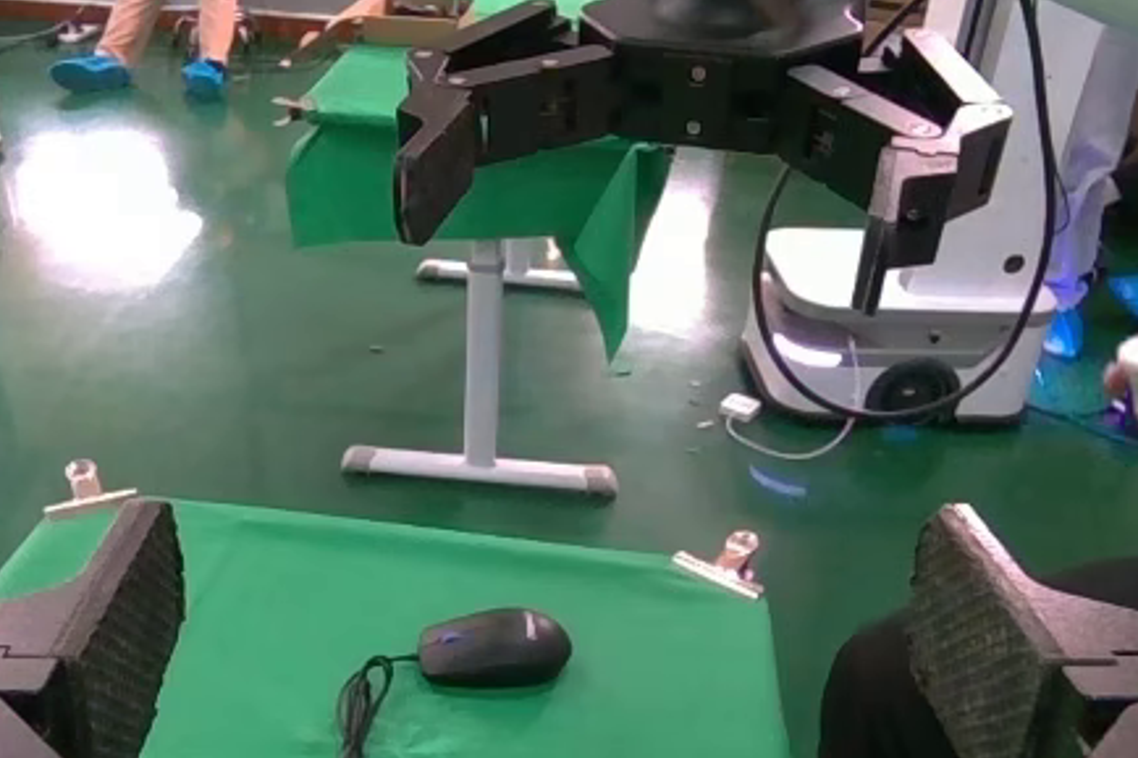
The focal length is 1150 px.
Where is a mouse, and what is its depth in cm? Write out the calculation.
Pixel: (502, 649)
Endpoints: (418, 649), (570, 649)
Size in pixels = 570 - 418 = 152 px
True size: about 10.6 cm
Depth = focal length * true size / size in pixels = 1150 * 10.6 / 152 = 80.2 cm
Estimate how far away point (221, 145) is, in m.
4.169
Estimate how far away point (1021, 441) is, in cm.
263.5
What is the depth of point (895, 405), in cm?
257.1
